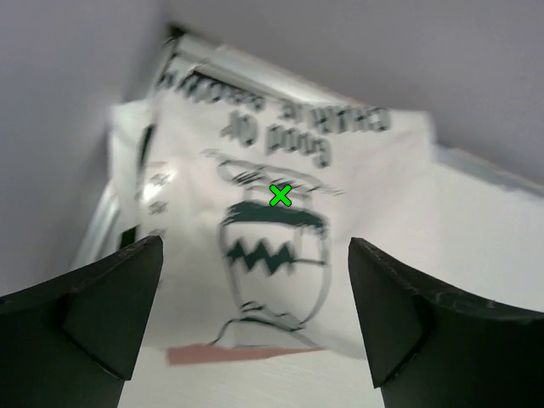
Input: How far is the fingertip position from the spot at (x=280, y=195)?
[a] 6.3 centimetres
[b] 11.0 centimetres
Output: b
